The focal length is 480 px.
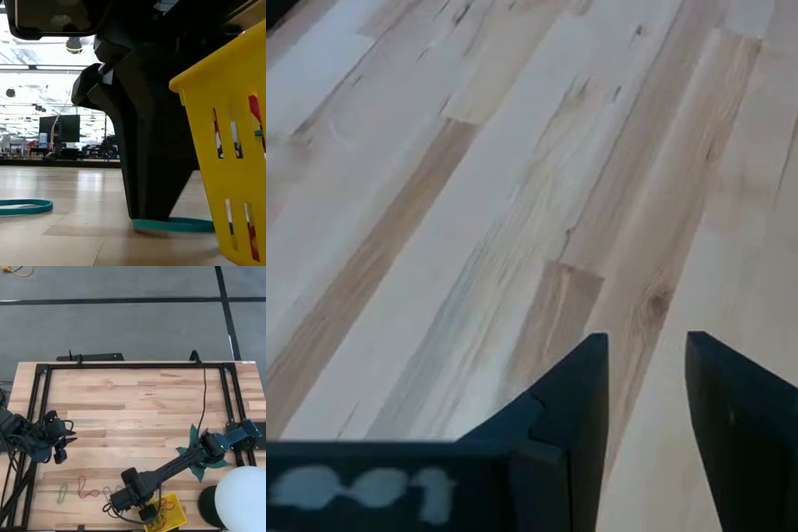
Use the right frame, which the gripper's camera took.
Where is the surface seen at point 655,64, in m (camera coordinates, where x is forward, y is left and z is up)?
(0.384, -0.102, 0.166)

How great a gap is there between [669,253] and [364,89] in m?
0.277

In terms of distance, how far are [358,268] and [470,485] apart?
0.309 m

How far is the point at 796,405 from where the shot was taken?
6.5 cm

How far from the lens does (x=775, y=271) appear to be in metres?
0.287

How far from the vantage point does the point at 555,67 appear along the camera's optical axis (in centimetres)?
39.5

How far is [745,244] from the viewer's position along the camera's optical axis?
29.8cm

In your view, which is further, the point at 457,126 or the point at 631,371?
the point at 457,126

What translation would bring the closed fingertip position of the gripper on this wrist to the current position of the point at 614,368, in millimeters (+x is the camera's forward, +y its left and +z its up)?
(167, -20, -39)

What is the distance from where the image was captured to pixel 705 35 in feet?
1.294

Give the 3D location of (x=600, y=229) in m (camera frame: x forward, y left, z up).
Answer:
(0.318, -0.047, 0.024)

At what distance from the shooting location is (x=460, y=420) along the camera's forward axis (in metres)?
0.272

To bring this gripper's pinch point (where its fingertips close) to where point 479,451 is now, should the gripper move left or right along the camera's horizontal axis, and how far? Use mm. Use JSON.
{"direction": "left", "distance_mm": 31}

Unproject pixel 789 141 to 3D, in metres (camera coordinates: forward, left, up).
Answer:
(0.332, -0.192, 0.094)

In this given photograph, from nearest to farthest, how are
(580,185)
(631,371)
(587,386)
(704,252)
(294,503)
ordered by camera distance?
(294,503) < (587,386) < (631,371) < (704,252) < (580,185)

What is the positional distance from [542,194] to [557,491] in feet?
0.980

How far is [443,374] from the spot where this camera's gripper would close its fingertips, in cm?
20.0

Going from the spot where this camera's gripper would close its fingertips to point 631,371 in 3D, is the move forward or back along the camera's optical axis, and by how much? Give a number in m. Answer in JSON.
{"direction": "forward", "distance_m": 0.164}

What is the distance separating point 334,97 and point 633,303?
0.289 metres

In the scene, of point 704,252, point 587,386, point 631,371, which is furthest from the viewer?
point 704,252

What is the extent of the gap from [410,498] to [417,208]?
1.046ft

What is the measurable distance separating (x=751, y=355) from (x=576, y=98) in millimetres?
234

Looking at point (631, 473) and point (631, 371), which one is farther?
point (631, 371)

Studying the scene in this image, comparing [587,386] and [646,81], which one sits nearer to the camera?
[587,386]

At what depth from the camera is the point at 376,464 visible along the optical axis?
0.037 m

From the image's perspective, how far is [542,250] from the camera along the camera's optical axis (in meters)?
0.316

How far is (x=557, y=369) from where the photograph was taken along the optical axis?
3.32 inches
